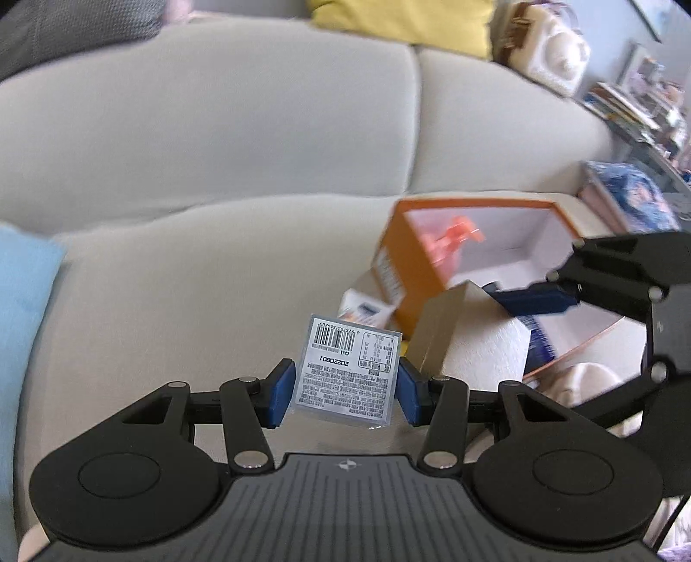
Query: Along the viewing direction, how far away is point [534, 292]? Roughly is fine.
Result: 16 centimetres
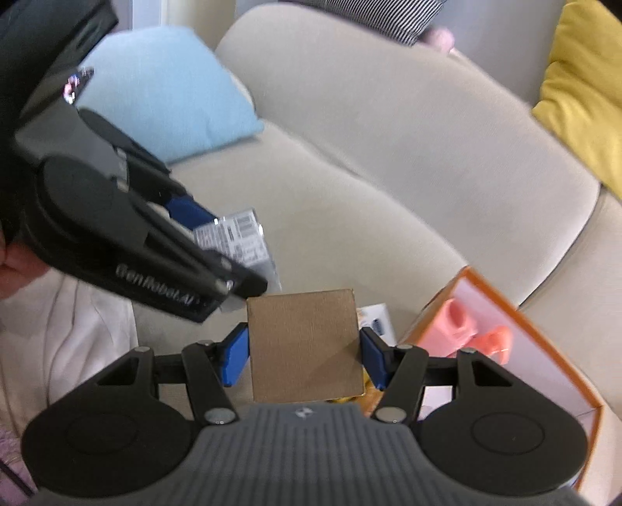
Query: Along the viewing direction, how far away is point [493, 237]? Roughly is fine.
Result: 42 centimetres
